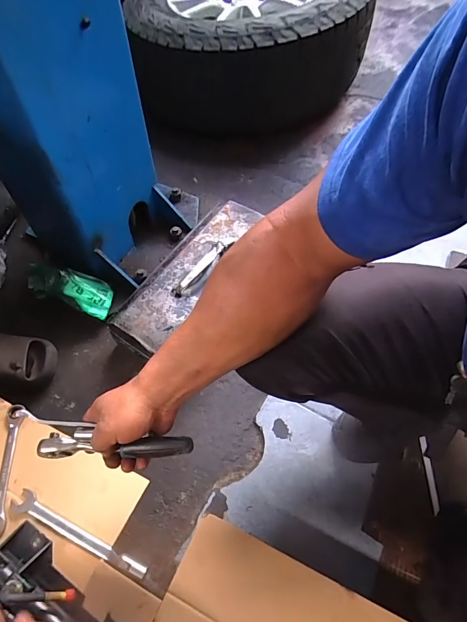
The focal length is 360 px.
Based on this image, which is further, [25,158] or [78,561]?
[25,158]

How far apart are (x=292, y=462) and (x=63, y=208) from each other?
0.652 m

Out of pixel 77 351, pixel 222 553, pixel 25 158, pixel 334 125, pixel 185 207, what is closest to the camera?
pixel 222 553

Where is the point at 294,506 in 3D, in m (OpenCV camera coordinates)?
(0.106, 0.348, 0.601)

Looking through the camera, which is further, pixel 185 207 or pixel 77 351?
pixel 185 207

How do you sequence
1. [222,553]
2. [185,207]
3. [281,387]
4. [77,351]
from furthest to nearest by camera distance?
[185,207] > [77,351] > [222,553] > [281,387]

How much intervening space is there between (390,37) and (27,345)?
1.637 metres

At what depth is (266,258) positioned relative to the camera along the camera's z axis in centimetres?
34.3

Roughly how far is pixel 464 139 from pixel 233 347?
0.768 ft

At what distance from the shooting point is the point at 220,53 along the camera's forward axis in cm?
99.8

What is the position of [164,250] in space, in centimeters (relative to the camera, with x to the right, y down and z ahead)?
(-18.0, -14.7, 92.2)

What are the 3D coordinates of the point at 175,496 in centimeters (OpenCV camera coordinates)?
(-10.6, 34.2, 60.4)

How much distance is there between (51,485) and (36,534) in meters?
0.073

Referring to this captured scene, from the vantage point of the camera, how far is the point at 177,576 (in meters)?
0.456

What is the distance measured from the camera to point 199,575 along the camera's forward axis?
0.460 meters

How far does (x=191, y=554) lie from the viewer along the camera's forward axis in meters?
0.475

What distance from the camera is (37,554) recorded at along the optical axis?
1.469 ft

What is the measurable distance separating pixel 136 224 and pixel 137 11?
0.654 m

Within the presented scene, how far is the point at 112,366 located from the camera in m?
0.747

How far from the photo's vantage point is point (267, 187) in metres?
1.070

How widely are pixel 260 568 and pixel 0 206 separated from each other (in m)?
1.043

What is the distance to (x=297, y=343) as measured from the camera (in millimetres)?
417

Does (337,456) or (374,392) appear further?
(337,456)
